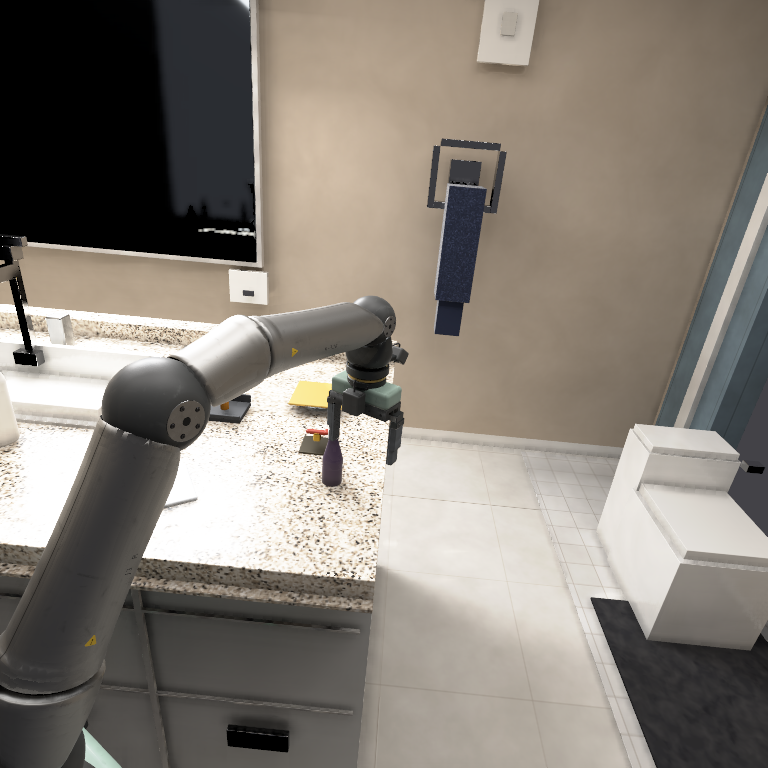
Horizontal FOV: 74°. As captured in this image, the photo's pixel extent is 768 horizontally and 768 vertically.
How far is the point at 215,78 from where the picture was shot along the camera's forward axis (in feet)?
7.39

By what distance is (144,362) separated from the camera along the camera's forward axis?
48.8 centimetres

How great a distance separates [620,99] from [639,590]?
210.0 cm

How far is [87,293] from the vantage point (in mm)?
2801

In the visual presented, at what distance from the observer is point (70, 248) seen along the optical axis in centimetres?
261.9

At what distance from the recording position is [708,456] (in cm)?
199.7

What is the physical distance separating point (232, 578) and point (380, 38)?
231.1 cm

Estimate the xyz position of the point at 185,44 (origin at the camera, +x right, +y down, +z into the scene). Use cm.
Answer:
(-86.2, -147.5, 220.4)

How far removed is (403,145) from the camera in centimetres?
240.5

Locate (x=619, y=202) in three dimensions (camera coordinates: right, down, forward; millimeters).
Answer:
(1142, -880, 2459)

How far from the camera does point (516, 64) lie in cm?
217.8

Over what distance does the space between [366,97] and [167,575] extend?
2.21m

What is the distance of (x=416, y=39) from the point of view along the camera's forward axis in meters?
2.23

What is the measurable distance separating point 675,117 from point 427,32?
46.44 inches

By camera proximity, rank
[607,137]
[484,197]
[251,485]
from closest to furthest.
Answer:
[251,485], [484,197], [607,137]

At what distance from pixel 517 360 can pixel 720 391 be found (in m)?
0.96

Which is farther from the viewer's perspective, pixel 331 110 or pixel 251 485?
pixel 331 110

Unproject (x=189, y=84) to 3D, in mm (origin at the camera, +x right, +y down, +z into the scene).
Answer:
(-869, -1339, 2267)

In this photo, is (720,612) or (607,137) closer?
(720,612)

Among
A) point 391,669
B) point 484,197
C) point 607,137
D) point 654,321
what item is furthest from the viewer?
point 654,321

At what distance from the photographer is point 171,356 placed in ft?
1.70

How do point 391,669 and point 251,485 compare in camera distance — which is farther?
point 391,669

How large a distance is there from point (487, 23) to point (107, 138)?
70.28 inches
